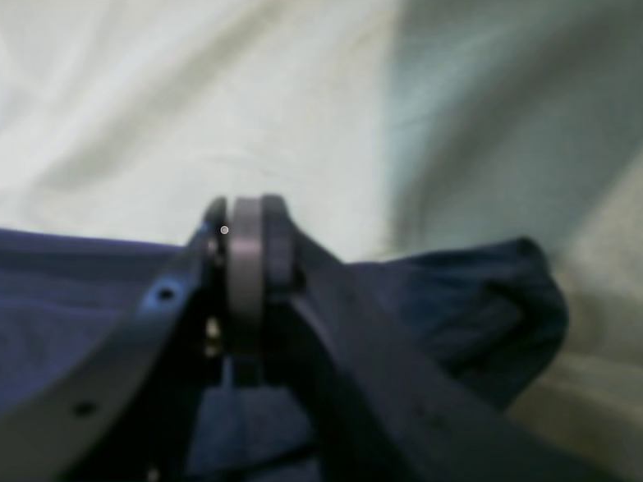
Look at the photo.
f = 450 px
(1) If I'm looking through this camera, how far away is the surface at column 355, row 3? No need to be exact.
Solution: around 261 mm
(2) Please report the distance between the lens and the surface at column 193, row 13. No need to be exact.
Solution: around 267 mm
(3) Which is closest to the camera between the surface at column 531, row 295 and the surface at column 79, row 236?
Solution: the surface at column 531, row 295
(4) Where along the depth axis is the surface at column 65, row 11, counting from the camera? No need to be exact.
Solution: around 279 mm
